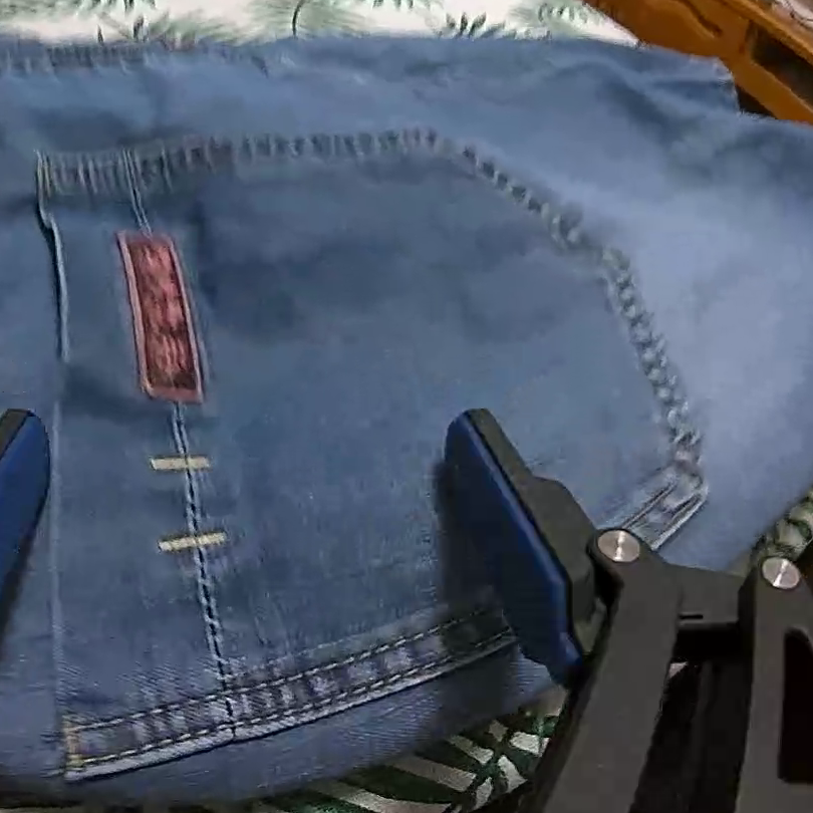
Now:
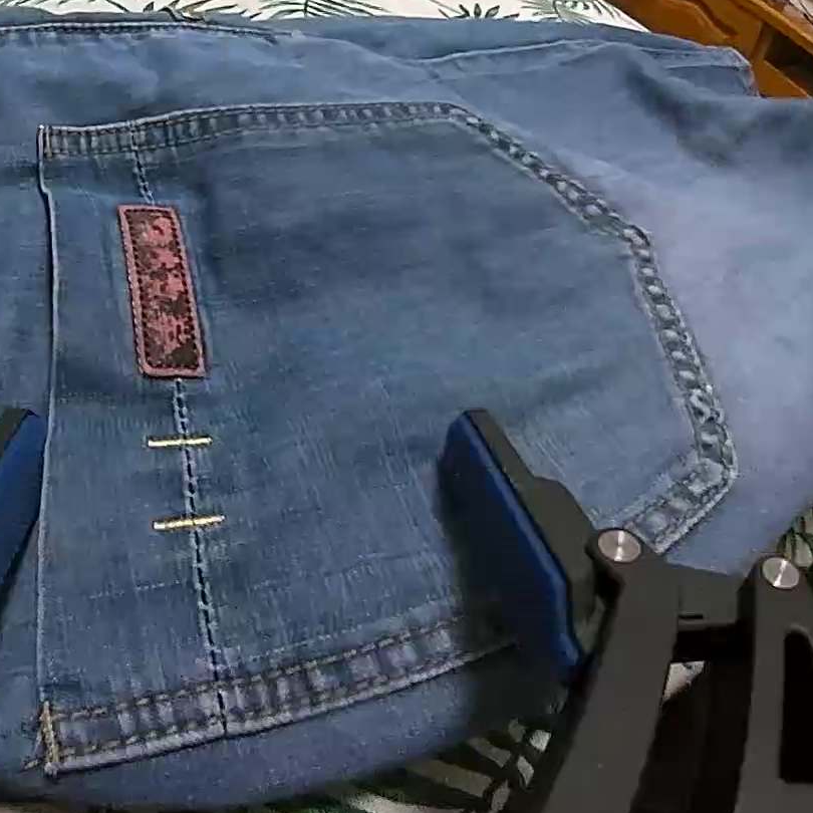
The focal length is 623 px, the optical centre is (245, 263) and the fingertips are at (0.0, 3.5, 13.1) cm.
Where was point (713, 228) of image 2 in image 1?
[690, 246]
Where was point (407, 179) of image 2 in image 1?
[393, 206]
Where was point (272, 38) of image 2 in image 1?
[262, 64]
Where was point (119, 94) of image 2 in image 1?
[115, 125]
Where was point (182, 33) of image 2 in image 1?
[174, 61]
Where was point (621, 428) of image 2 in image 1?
[602, 447]
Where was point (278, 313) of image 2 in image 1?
[272, 339]
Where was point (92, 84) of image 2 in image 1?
[89, 115]
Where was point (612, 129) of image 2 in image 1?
[593, 148]
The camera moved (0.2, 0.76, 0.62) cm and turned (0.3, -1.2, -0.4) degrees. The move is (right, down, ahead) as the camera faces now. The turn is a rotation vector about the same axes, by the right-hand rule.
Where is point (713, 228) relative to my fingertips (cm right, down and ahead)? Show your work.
Same point in image 1: (690, 246)
Lens distortion: too large to triangulate
Estimated depth ≈ 16.9 cm
Right of the camera ≈ 16.1 cm
Down from the camera ≈ -1.2 cm
From the fingertips = (right, down, depth) - fingertips = (16.1, -1.2, 16.9) - (0.0, 3.5, 13.1) = (16.1, -4.7, 3.8) cm
Would the fingertips close on that exact spot? no
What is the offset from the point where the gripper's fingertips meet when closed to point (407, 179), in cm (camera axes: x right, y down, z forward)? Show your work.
Same point in image 1: (393, 206)
Lens distortion: small
Corrected for the turn = (393, 206) rotated by (-0.3, 1.2, 0.4) degrees = (407, 210)
Shift in y = 210 - 179 = 31 px
Pixels from centre = 210 - 263 = -53 px
Depth = (focal length * move down - pixels from centre * move ahead) / shift = (623 * 0.76 - (-53) * 0.62) / 31 = (473.48 - (-32.86)) / 31 = 506.34 / 31 = 16.3 cm
Right of the camera ≈ 4.4 cm
Down from the camera ≈ -2.3 cm
From the fingertips = (right, down, depth) - fingertips = (4.4, -2.3, 16.3) - (0.0, 3.5, 13.1) = (4.4, -5.8, 3.2) cm
Would the fingertips close on that exact spot? no
